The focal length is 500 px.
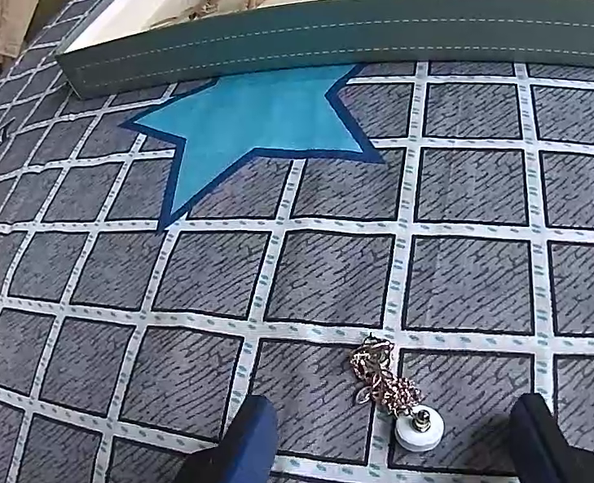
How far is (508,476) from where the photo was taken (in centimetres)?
10.6

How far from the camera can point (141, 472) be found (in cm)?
13.5

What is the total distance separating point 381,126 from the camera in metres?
0.19

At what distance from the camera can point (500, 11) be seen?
17.5cm

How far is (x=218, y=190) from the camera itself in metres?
0.19

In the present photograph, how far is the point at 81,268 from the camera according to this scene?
0.632 ft

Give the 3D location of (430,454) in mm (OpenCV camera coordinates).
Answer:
(33, 54, 116)

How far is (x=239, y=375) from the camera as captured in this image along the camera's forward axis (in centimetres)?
14.5

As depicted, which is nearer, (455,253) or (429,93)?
(455,253)

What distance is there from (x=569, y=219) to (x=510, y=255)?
0.03 m

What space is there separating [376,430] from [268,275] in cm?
6.3

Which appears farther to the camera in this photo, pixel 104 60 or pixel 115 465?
pixel 104 60

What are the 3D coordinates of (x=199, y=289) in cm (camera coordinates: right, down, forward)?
(-3.3, 1.6, 16.7)

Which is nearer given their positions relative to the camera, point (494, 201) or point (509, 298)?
point (509, 298)

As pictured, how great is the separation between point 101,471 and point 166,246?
83 mm

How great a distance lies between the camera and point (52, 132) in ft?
0.88

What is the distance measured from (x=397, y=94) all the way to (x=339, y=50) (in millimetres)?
37
